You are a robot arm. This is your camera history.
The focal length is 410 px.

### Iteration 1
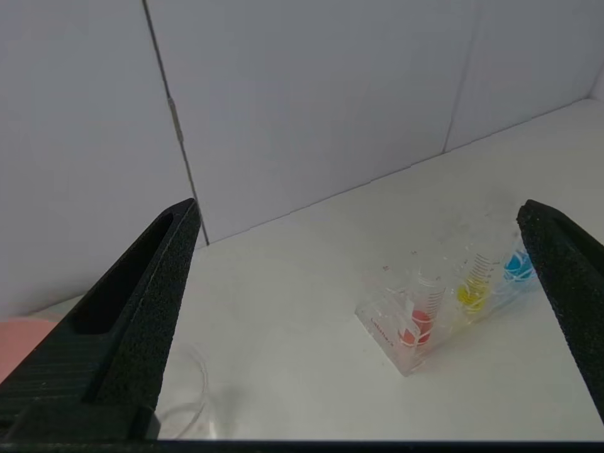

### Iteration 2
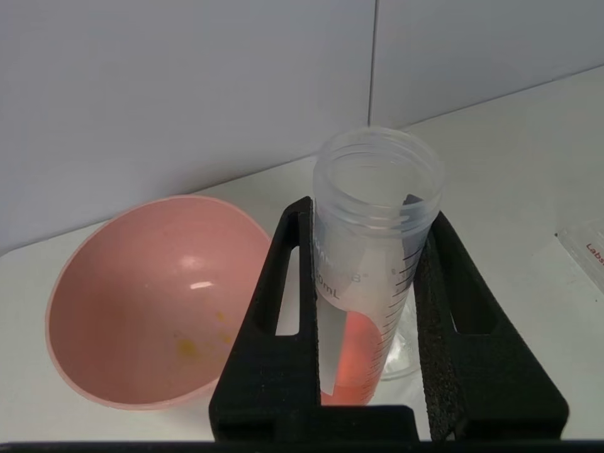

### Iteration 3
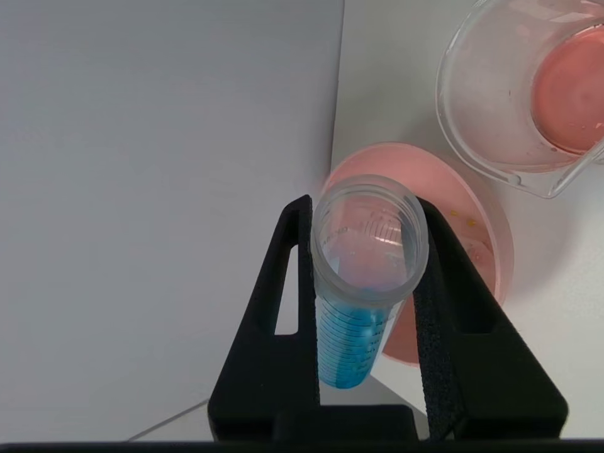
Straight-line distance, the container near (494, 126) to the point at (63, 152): 26 centimetres.
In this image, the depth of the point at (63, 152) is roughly 25 centimetres.
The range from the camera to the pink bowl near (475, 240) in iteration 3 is 29 centimetres.
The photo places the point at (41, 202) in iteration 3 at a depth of 25 centimetres.
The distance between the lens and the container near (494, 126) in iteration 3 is 23 centimetres.
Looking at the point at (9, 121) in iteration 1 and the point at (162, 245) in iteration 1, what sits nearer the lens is the point at (162, 245) in iteration 1.
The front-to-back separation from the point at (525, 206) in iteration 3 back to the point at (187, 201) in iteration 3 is 4 centimetres.
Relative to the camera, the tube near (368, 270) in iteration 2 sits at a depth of 10 centimetres.
